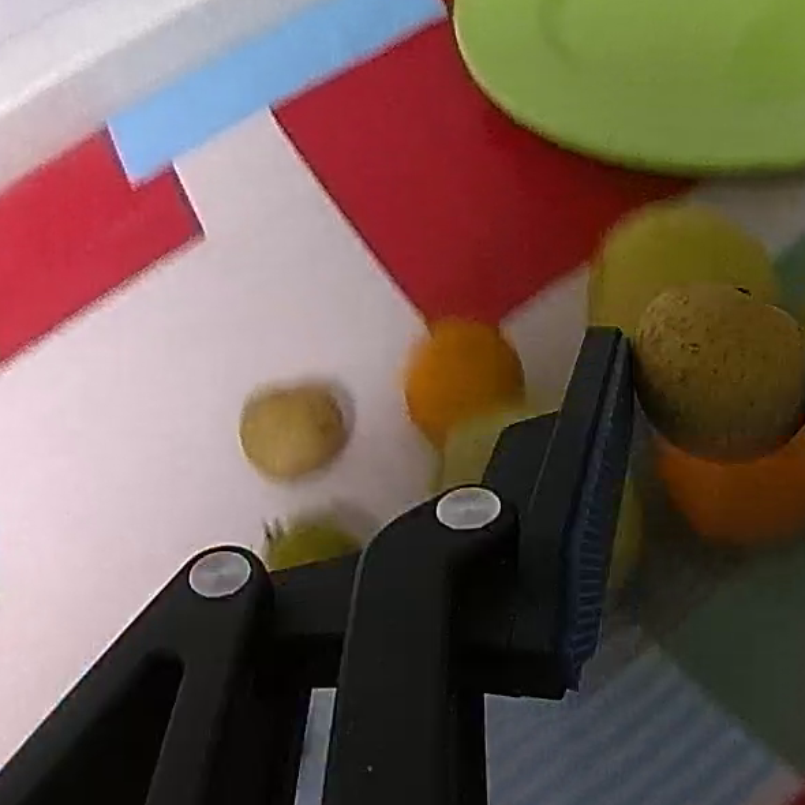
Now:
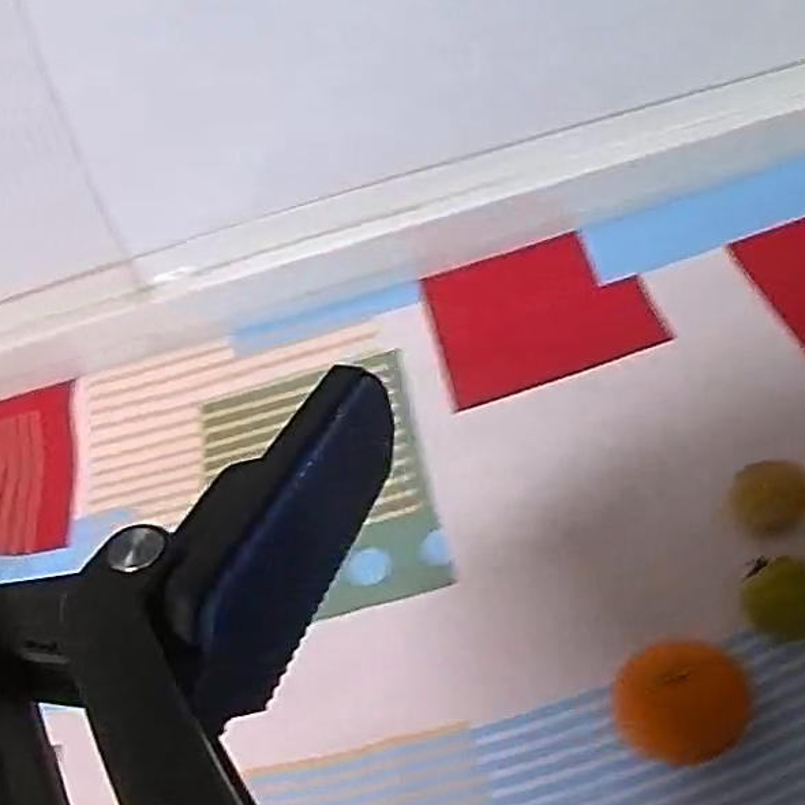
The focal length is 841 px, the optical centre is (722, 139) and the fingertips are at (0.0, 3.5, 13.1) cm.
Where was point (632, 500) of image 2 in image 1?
[164, 455]
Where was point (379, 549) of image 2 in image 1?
out of view
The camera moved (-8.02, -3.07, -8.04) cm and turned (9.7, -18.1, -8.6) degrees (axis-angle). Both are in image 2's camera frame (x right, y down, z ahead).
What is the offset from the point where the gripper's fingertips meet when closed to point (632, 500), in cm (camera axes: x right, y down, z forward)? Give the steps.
In image 1: (164, 455)
Lens distortion: too large to triangulate
Depth by eye ≈ 30.0 cm
Right of the camera ≈ -3.5 cm
Down from the camera ≈ 13.8 cm
From the fingertips = (right, down, depth) − fingertips = (-3.5, 13.8, 30.0) − (0.0, 3.5, 13.1) = (-3.5, 10.3, 16.9) cm
Between the fingers? no
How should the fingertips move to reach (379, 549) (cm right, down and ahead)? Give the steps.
In image 1: out of view, so can't triangulate
Depth by eye ≈ 27.8 cm
Right of the camera ≈ -13.3 cm
Down from the camera ≈ 15.9 cm
From the fingertips = (right, down, depth) − fingertips = (-13.3, 15.9, 27.8) − (0.0, 3.5, 13.1) = (-13.3, 12.4, 14.7) cm
Between the fingers? no
